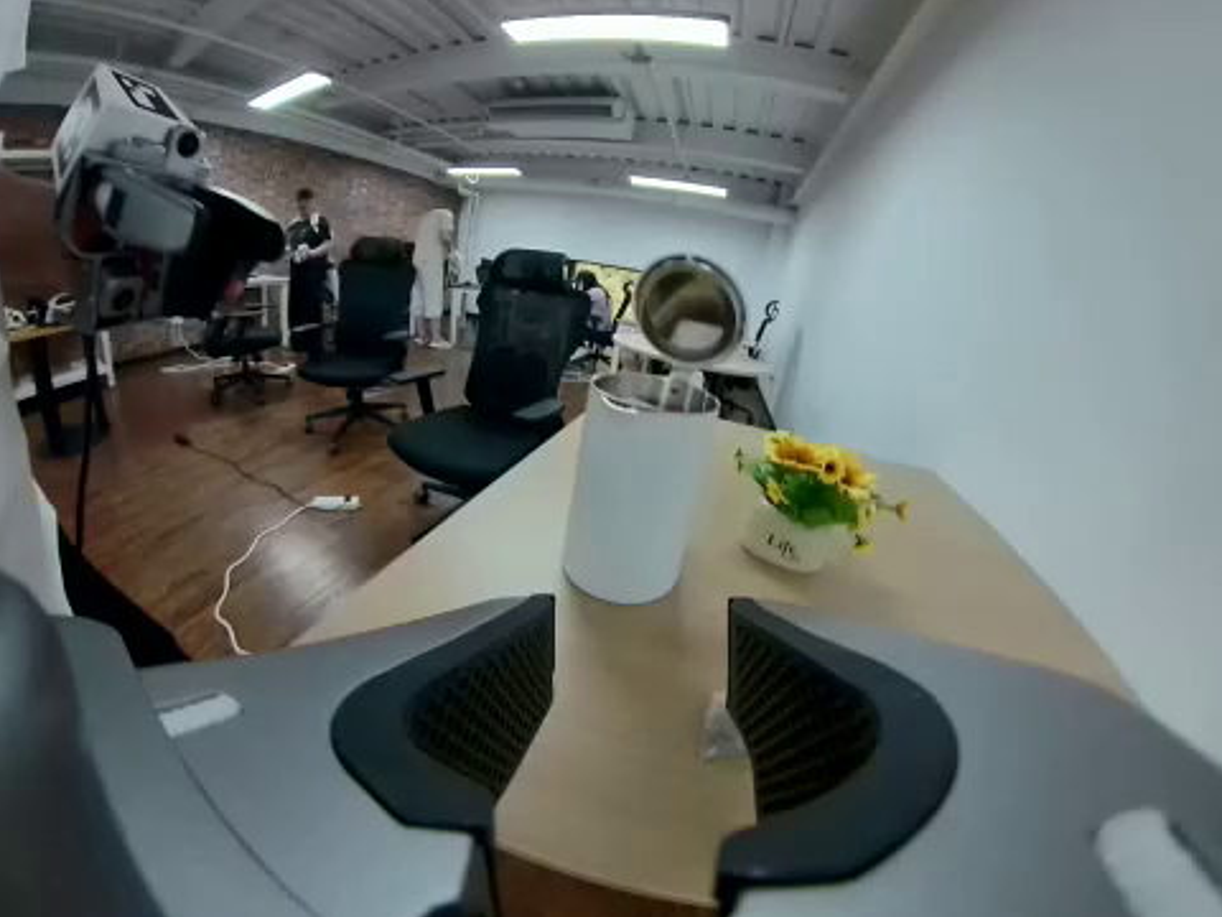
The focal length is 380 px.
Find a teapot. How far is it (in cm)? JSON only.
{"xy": [637, 497], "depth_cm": 35.6}
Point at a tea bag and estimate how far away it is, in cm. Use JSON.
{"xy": [721, 727], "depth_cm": 26.1}
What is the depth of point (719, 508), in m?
0.617
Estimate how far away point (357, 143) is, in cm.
383.8
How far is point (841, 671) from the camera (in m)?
0.064
